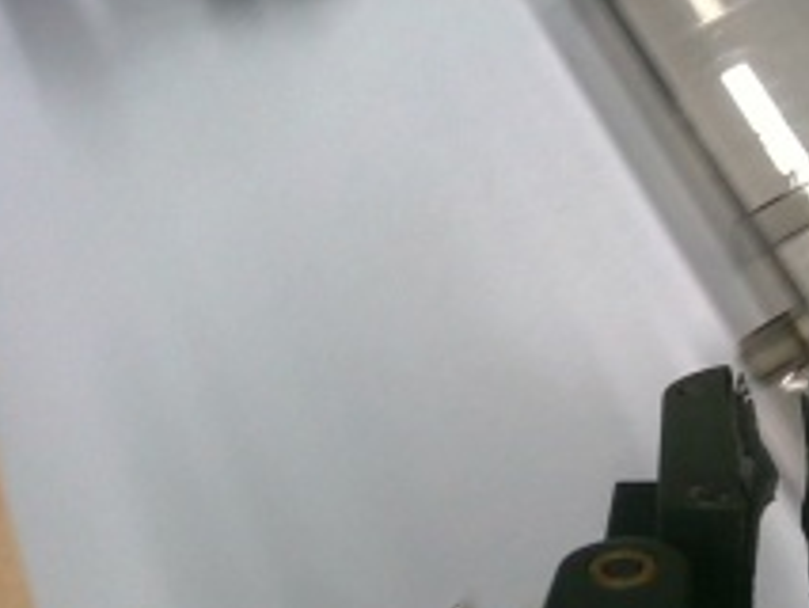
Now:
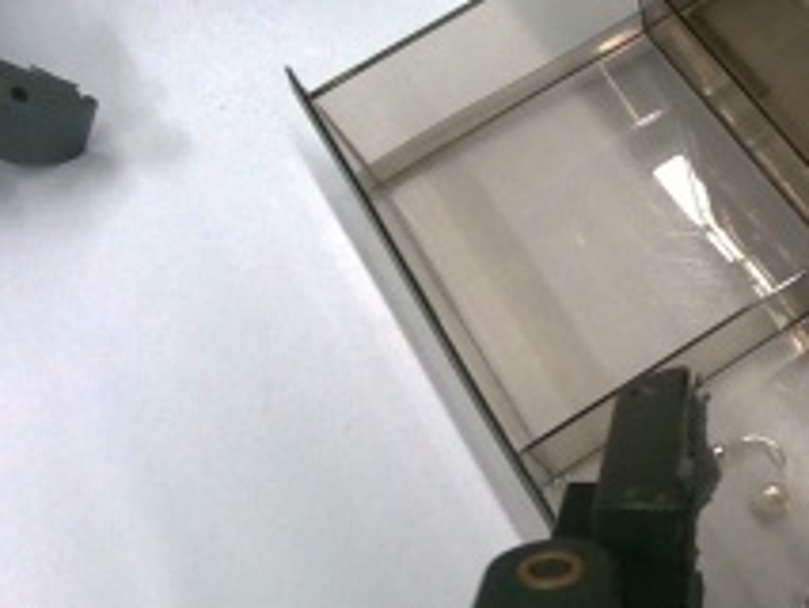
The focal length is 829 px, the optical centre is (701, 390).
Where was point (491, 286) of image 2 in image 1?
[687, 94]
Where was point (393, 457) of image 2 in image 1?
[601, 239]
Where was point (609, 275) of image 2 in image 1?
[794, 88]
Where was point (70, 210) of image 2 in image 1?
[303, 15]
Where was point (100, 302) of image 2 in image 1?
[336, 97]
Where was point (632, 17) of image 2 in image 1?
out of view
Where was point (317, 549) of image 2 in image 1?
[539, 311]
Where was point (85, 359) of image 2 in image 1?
[327, 145]
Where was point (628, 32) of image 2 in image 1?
out of view
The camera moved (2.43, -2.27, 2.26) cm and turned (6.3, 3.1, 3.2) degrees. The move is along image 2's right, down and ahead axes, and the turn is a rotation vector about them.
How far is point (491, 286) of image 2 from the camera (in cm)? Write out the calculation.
Match in image 1: (687, 94)
Lens distortion: small
Corrected for the turn = (687, 94) rotated by (-6.3, -3.1, -3.2) degrees = (630, 195)
Shift in x = 630 - 491 = 139 px
Pixels from centre = 630 - 701 = -71 px
Depth = (focal length × move right - pixels from centre × move ahead) / shift = (829 × 2.43 - (-71) × 2.26) / 139 = (2014.47 - (-160.46)) / 139 = 2174.93 / 139 = 15.6 cm
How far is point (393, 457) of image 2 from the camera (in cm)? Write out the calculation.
Match in image 1: (601, 239)
Lens distortion: small
Corrected for the turn = (601, 239) rotated by (-6.3, -3.1, -3.2) degrees = (551, 338)
Shift in x = 551 - 393 = 158 px
Pixels from centre = 551 - 701 = -150 px
Depth = (focal length × move right - pixels from centre × move ahead) / shift = (829 × 2.43 - (-150) × 2.26) / 158 = (2014.47 - (-339)) / 158 = 2353.47 / 158 = 14.9 cm
